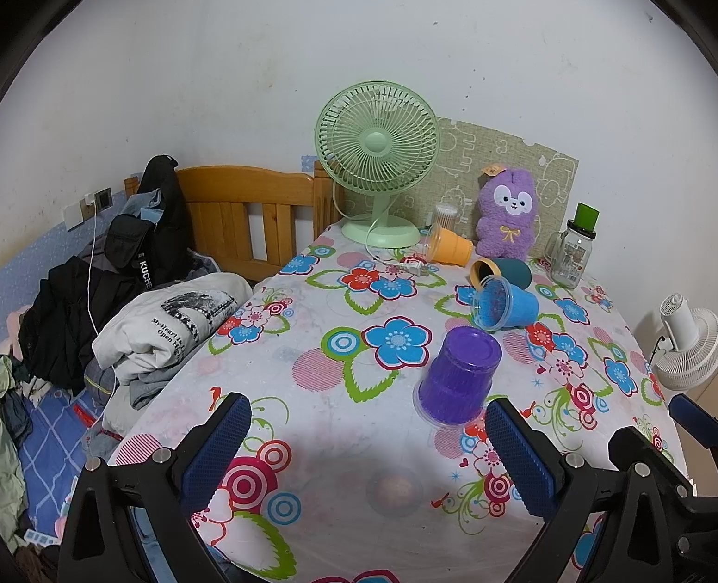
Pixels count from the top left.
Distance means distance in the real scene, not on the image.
1. Q: distance between the point at <262, 456> and the point at <365, 421>?
10 centimetres
2. Has the point at <262, 456> got more than 10 centimetres of space between it and the camera?
Yes
3. Which has the larger distance to the camera, the point at <365, 421> or the point at <238, 199>?
The point at <238, 199>
4. the depth at the point at <336, 492>?
18 centimetres
5. What is the depth value of the point at <285, 136>?
67 centimetres
6. Let me know the depth of the point at <460, 303>.
42 centimetres
7. Give me the range from the camera to the point at <259, 224>.
82 centimetres
